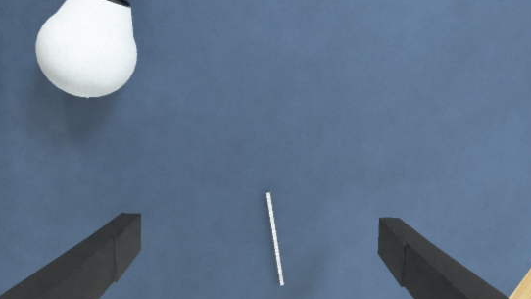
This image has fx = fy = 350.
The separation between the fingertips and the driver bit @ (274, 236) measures 2.7 cm.
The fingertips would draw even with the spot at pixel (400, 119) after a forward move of 2.5 cm.
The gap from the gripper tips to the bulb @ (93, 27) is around 9.9 cm.
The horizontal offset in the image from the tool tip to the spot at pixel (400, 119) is 6.7 cm to the right.
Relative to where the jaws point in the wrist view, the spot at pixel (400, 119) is 4.5 cm up.
